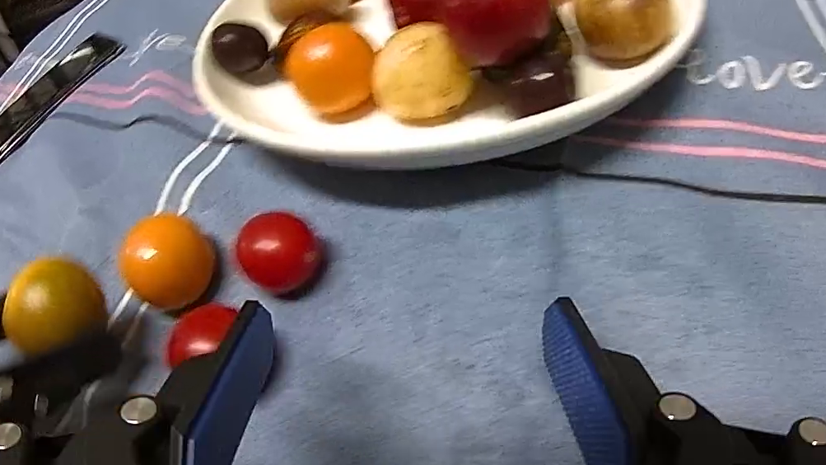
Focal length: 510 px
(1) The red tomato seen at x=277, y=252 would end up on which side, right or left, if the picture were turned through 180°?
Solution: right
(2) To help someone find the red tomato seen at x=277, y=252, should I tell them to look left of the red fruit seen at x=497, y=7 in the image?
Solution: yes
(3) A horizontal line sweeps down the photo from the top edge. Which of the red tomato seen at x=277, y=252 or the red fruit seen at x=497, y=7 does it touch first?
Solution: the red fruit
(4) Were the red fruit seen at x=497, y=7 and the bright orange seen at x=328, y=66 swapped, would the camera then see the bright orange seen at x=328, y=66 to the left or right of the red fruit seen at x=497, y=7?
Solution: right
